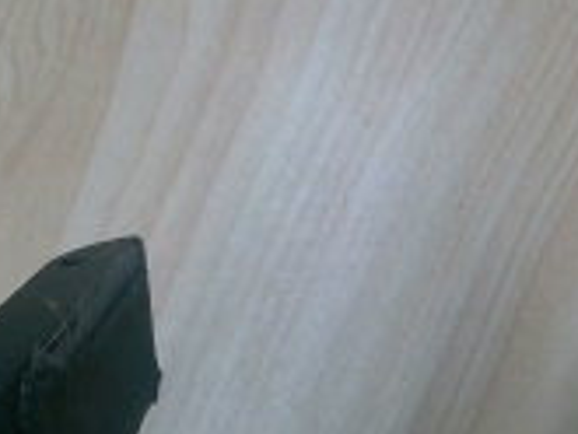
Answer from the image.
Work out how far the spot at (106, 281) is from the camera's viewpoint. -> Approximately 9.6 cm.
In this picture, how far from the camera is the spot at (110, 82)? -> I'd estimate 19.4 cm.
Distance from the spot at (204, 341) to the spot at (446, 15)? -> I get 8.8 cm.
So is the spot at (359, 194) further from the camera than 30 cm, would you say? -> No.
